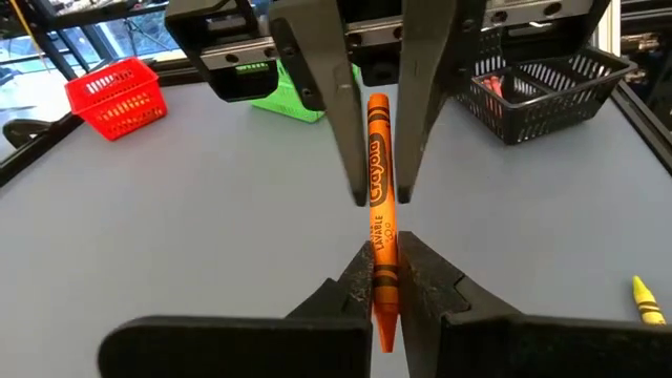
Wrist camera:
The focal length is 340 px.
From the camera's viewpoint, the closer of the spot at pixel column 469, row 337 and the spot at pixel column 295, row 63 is the spot at pixel column 469, row 337.
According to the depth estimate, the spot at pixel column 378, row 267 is 8.9 centimeters from the camera.
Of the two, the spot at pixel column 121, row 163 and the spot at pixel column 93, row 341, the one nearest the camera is the spot at pixel column 93, row 341.
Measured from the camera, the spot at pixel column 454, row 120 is 36.0 centimeters away.
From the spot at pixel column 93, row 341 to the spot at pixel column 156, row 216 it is 12.4 centimeters.
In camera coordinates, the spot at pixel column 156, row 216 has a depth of 33.6 centimeters.
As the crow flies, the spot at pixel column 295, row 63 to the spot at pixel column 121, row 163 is 38.2 centimeters.
